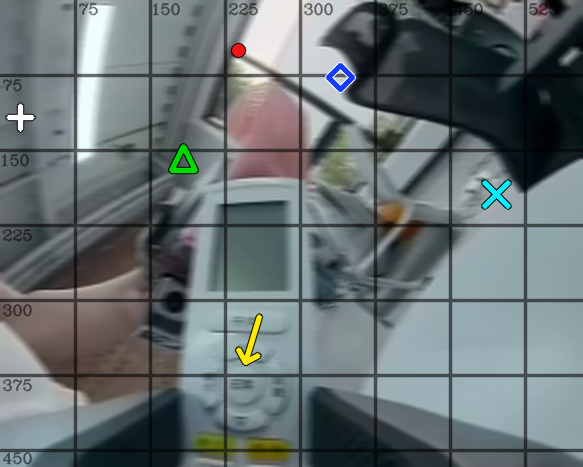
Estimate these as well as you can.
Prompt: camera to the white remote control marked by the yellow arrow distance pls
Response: 0.09 m

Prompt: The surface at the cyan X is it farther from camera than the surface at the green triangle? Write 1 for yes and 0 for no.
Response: 0

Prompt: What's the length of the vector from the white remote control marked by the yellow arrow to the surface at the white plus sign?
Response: 2.22 m

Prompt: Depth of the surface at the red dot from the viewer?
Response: 2.62 m

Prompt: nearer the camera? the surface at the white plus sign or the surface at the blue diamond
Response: the surface at the white plus sign

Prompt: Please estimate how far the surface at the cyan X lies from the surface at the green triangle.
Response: 3.21 m

